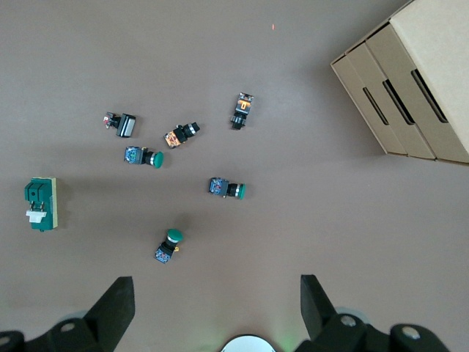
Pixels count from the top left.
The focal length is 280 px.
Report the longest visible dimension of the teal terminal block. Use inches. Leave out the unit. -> 4.9
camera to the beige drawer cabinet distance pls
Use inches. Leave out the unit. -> 16.1
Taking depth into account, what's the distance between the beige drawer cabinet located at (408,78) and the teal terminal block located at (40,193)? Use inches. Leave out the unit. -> 29.0
